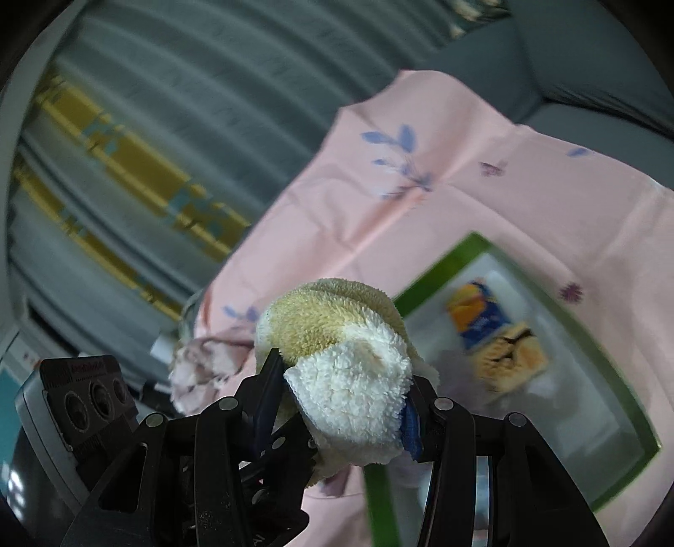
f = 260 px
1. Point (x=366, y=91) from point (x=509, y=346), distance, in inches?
About 39.4 inches.
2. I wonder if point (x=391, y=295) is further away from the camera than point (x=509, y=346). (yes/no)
Yes.
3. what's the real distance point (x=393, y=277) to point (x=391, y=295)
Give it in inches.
About 1.4 inches.
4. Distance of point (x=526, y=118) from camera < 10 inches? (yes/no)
No.
